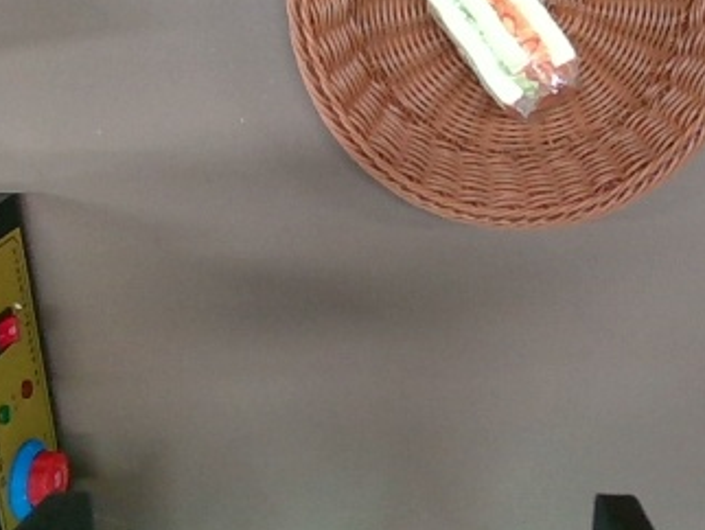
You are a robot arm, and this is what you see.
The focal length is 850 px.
Q: Could you check which is nearer to the camera, the spot at <487, 202> or the spot at <327, 362>? Use a full sentence.
A: Measured from the camera, the closer of the spot at <487, 202> and the spot at <327, 362> is the spot at <487, 202>.
Q: Say the depth of the spot at <697, 290>. Use a full sentence.
A: From where the picture was taken, the spot at <697, 290> is about 24.4 inches away.
Q: Need depth of the spot at <399, 450> from the camera. Use a full sentence.
A: The estimated depth of the spot at <399, 450> from the camera is 27.3 inches.
Q: For this image, determine the depth of the spot at <130, 430>. Use a full sentence.
A: The spot at <130, 430> lies at roughly 27.9 inches from the camera.
Q: Which one is deeper in the image, the spot at <690, 353> or the spot at <616, 171>? Use a full sentence.
A: Between the spot at <616, 171> and the spot at <690, 353>, the one lying at greater depth is the spot at <690, 353>.
